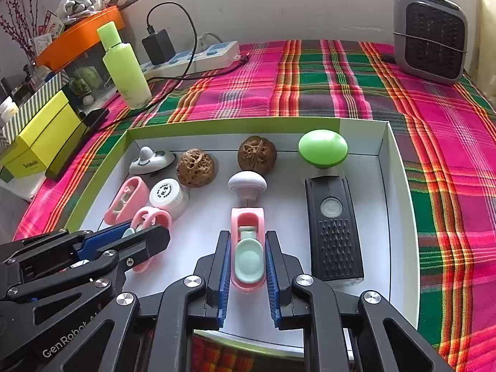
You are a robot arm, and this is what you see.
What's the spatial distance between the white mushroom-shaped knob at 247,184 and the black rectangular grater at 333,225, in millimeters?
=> 60
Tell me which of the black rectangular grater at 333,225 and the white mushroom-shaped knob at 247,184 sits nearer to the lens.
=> black rectangular grater
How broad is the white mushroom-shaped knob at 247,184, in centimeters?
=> 2.2
